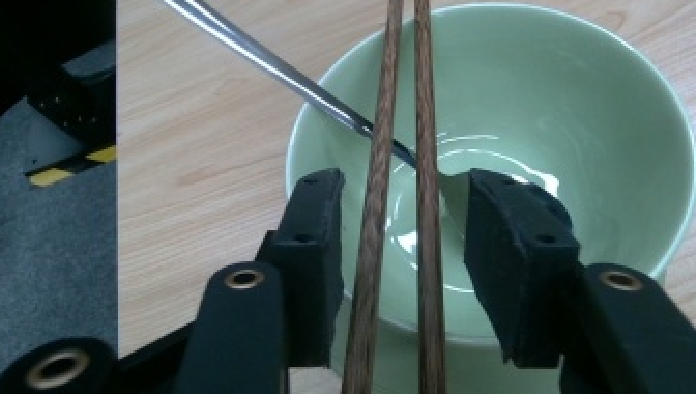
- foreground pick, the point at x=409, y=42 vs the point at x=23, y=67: point at x=409, y=42
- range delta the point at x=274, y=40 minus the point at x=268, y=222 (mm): 64
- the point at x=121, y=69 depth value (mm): 309
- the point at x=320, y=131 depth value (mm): 163
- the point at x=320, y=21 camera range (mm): 286
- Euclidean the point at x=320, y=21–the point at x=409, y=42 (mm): 132
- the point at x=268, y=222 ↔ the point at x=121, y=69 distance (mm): 176
